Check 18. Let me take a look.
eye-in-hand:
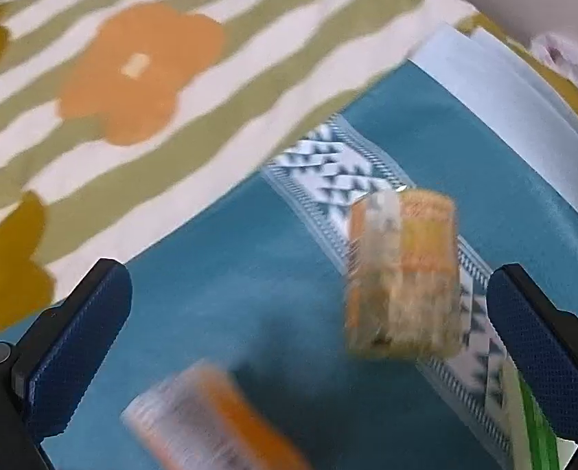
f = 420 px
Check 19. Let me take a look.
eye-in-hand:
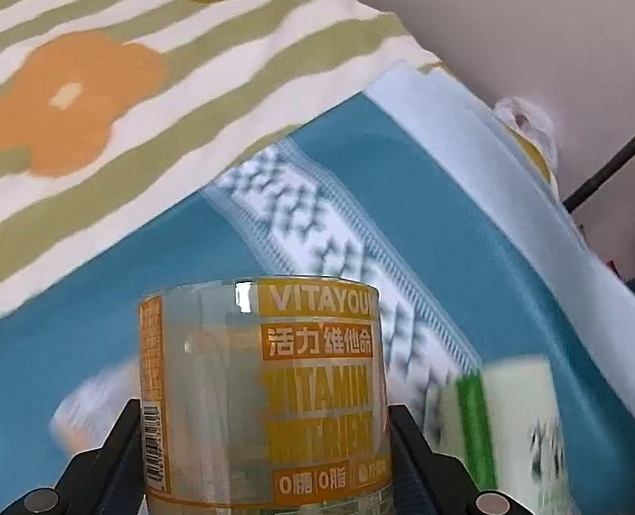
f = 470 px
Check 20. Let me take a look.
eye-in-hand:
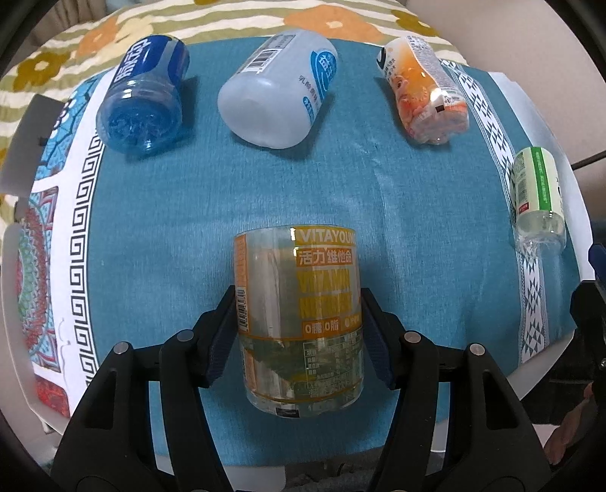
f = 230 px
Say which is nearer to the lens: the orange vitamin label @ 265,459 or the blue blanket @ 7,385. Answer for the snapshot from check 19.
The orange vitamin label.
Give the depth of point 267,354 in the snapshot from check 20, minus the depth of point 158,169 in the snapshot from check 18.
-42.6 centimeters.
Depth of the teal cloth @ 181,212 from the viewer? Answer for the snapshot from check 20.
Roughly 13.7 centimeters.
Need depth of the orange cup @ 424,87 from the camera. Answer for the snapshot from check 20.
Roughly 12.5 centimeters.
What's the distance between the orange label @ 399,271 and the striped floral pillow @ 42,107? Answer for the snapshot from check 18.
Roughly 61.4 centimeters.
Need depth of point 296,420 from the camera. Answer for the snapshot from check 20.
Roughly 11.5 centimeters.
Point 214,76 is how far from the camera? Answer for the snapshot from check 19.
Roughly 56.9 centimeters.
